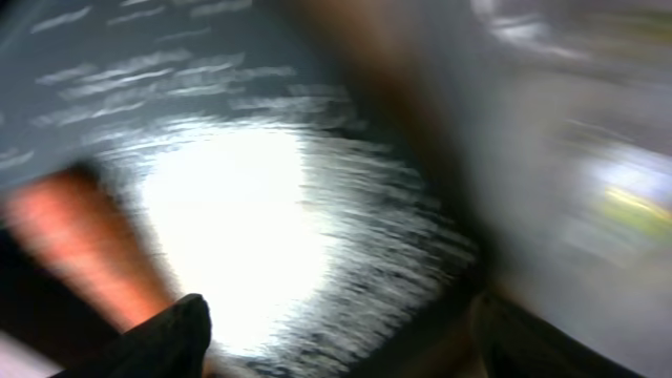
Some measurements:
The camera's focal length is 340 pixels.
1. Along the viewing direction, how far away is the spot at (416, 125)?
19.2 centimeters.
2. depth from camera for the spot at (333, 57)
17.6 centimeters.
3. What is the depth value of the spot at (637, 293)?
24.9 centimeters.
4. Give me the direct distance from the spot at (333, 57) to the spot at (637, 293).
27.7 centimeters.
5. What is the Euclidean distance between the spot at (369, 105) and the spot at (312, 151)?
4.0 centimeters.
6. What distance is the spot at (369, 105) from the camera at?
18.5 centimeters.
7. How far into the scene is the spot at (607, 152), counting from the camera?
21.5 centimeters.
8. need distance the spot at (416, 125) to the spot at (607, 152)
13.0 centimeters.
